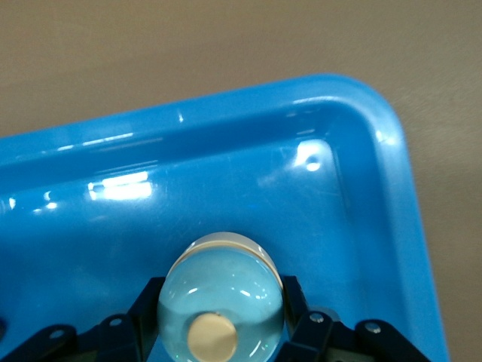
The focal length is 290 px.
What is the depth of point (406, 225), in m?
0.128
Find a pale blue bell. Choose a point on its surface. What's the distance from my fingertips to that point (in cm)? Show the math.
Where the fingertips would meet: pixel (223, 288), depth ≈ 16.4 cm
Pale blue bell: pixel (222, 289), depth ≈ 11.8 cm
Forward = object depth - fingertip depth = 11.8 - 16.4 = -4.6 cm
Right of the fingertips ≈ 0.3 cm
Down from the fingertips ≈ -1.6 cm
Total distance = sqrt(forward^2 + right^2 + down^2) = sqrt((-4.6)^2 + 0.3^2 + (-1.6)^2) = 4.9 cm
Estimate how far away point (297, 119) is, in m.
0.140
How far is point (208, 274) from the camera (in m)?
0.122
